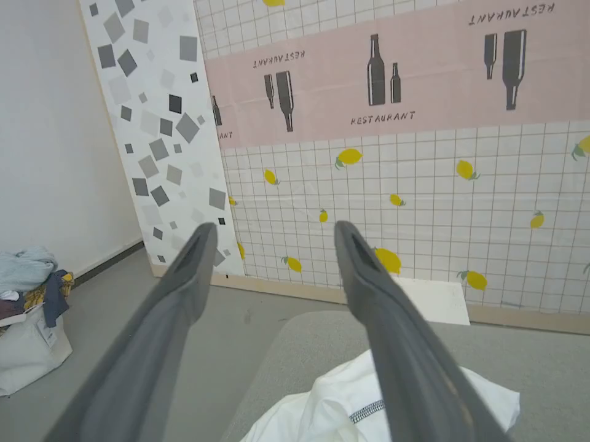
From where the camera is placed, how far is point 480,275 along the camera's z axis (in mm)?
949

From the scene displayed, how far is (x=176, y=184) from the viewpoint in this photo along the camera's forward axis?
3.819 ft

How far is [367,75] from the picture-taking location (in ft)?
2.711

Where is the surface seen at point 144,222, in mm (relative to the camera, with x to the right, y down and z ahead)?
(-688, 7, 1301)

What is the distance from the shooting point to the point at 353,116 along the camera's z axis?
0.880 metres

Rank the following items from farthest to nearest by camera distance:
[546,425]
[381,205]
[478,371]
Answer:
[381,205] → [478,371] → [546,425]

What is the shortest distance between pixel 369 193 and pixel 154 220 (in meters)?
0.917

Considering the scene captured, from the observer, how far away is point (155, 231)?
4.281ft

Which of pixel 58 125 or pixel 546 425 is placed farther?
pixel 58 125

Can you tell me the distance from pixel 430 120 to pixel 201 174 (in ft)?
2.543

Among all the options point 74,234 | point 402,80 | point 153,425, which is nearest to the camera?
point 153,425

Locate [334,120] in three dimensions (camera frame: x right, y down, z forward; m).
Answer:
(0.114, -0.303, 0.897)

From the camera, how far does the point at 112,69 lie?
1040 mm

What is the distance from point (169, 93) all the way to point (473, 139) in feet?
3.170

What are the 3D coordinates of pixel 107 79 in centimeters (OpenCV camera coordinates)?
(-72.5, -55.2, 106.4)

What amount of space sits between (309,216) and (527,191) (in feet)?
1.981

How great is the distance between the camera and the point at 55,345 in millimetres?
940

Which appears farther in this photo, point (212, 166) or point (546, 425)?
point (212, 166)

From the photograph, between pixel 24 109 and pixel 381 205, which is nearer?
pixel 381 205

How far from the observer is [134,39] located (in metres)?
0.967

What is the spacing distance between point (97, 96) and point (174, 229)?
86.4cm

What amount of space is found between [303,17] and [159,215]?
938 millimetres

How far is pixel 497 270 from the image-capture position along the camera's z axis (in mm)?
928
